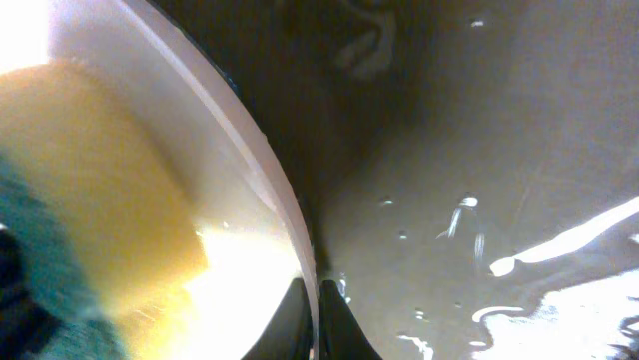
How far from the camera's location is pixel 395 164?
0.258 ft

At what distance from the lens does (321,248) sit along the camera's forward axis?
9.8cm

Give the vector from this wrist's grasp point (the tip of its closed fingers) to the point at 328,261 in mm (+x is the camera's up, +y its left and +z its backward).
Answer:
(9, -4, -5)

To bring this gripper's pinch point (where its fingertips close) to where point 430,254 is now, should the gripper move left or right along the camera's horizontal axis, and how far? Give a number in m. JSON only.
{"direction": "right", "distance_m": 0.031}

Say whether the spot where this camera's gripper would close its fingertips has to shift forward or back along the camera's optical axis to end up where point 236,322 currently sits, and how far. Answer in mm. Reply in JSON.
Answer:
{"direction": "forward", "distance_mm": 28}

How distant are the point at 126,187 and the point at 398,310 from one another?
3.38 inches

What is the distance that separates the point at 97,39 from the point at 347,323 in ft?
0.308

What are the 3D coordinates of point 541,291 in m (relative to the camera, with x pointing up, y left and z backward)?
(-0.030, -0.059, -0.084)

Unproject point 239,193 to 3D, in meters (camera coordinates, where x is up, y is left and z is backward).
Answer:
(-0.004, 0.023, -0.096)

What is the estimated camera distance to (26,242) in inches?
3.02

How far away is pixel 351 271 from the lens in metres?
0.099

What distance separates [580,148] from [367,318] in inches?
3.02

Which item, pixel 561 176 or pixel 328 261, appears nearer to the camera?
pixel 561 176

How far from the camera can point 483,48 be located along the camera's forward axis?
62mm

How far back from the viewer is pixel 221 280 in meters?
0.115

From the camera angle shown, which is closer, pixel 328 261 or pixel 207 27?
pixel 207 27

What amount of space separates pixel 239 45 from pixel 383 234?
61mm

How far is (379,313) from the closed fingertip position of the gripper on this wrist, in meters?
0.025

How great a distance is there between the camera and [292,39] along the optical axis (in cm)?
7.1

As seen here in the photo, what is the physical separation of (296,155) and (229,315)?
74 mm

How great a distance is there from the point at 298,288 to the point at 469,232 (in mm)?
47

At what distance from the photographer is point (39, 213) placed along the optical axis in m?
0.074

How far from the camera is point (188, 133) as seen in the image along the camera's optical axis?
9.0 cm

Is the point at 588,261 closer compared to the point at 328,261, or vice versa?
the point at 588,261

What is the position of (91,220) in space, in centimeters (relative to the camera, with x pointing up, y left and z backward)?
(-1.0, 5.5, -7.8)
